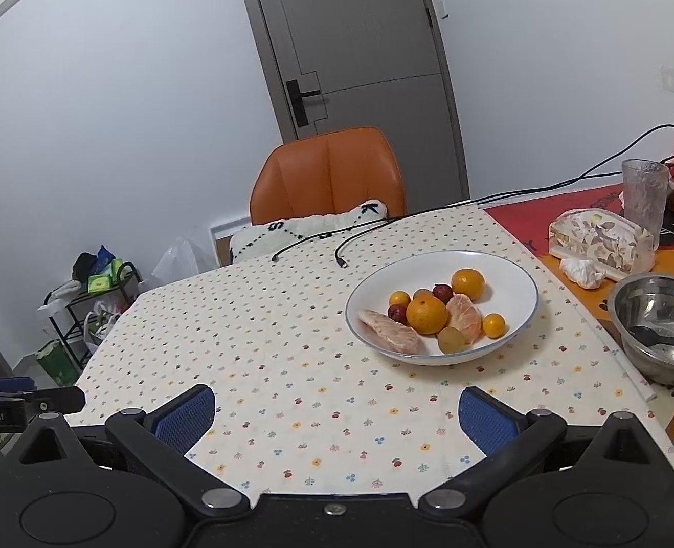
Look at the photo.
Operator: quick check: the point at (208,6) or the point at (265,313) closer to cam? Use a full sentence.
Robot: When the point at (208,6) and the point at (265,313) are compared by distance to the camera, the closer is the point at (265,313).
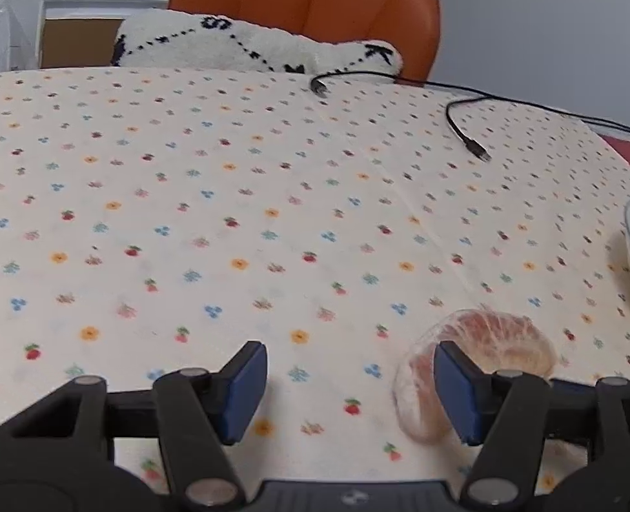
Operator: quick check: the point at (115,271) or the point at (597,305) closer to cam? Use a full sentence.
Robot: When the point at (115,271) and the point at (597,305) are compared by distance to the camera, the closer is the point at (115,271).
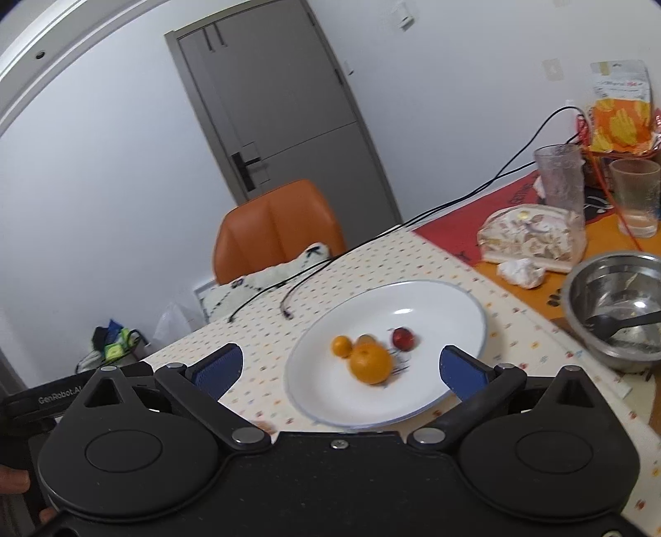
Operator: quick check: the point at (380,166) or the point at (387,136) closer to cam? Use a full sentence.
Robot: When the point at (380,166) and the point at (387,136) are compared by distance to the camera, the closer is the point at (387,136).
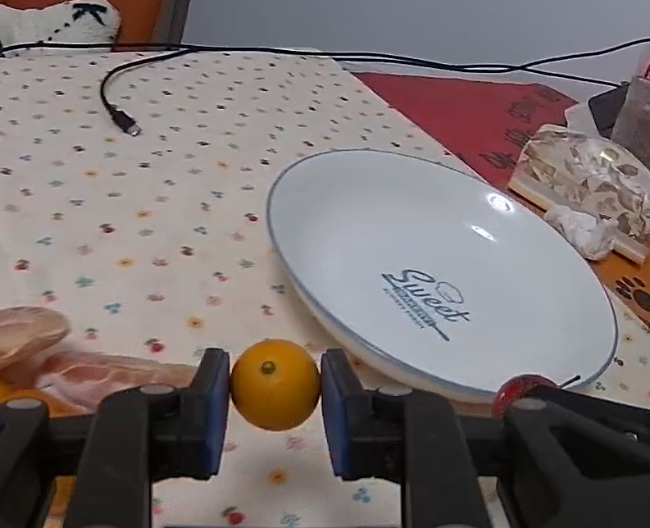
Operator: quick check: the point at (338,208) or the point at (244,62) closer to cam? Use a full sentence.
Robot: When the point at (338,208) and the point at (244,62) are compared by distance to the camera, the closer is the point at (338,208).
